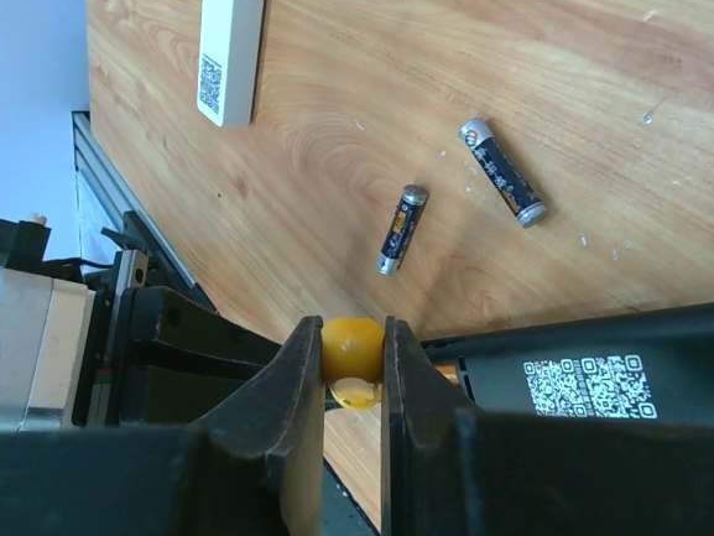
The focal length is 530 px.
The spot at pixel [474, 193] is how far from the camera?
Answer:
about 0.201 metres
Compared with the spot at pixel [343, 20], is the spot at pixel [191, 306] farther from the camera? Answer yes or no.
Answer:
no
If I'm looking through this camera, how far away is the spot at pixel [563, 89]?
Answer:
about 0.166 metres
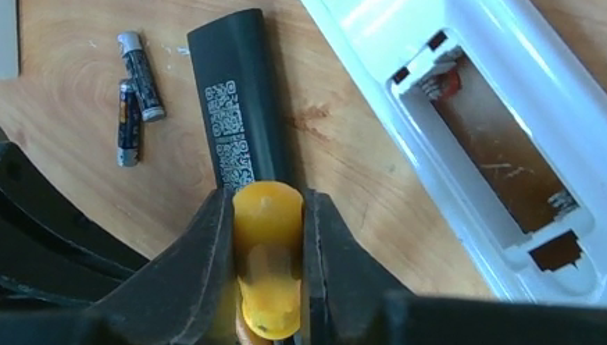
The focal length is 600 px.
The spot at pixel [221, 9] is how far from the camera?
Answer:
about 0.227 metres
Compared with the spot at pixel [163, 2], is the spot at pixel [196, 271] farther from the camera? Answer yes or no.
Answer:
no
If I'm looking through this camera, how far away is the spot at pixel [172, 203]?
Answer:
about 0.276 metres
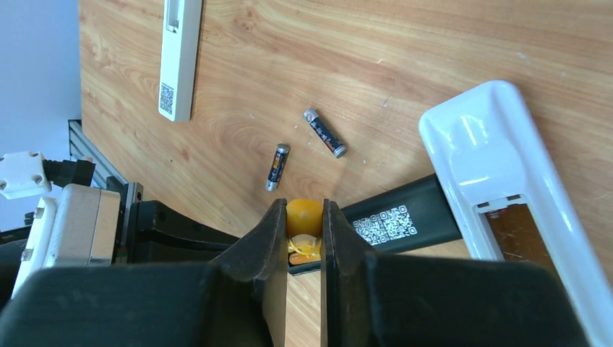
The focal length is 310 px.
The spot at pixel [157, 153] is how far from the camera?
Answer:
about 0.403 metres
Compared with the spot at pixel [504, 31], is the spot at pixel [311, 75] farther from the camera? Answer yes or no.
Answer:
yes
If I'm looking through this camera, how far away is the spot at pixel [296, 113]?
Answer:
about 0.245 metres
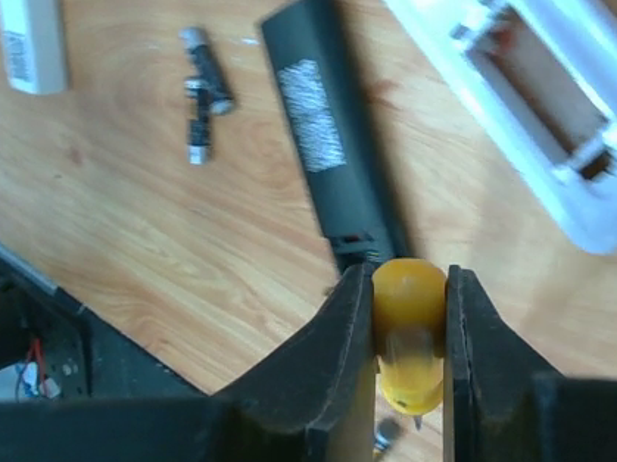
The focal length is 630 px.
The spot at pixel [473, 11] is how far from the camera?
Answer:
about 0.174 metres
Compared with the spot at pixel [348, 314], is the spot at pixel [396, 31] farther from the camera? Answer yes or no.
Answer:
yes
If I'm looking through this camera, how far away is the spot at pixel [374, 302]?
Answer:
about 0.121 metres
